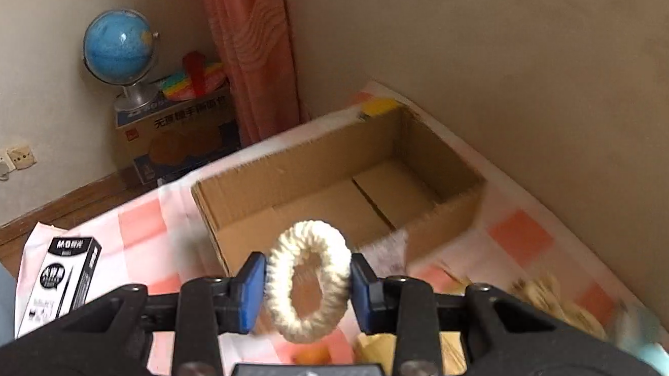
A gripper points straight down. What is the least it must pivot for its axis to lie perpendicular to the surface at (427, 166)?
84°.
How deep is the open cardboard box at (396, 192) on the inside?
6 cm.
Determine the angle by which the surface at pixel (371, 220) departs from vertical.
88°.
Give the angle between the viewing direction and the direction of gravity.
44°.
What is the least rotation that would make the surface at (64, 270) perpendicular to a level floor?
88°.
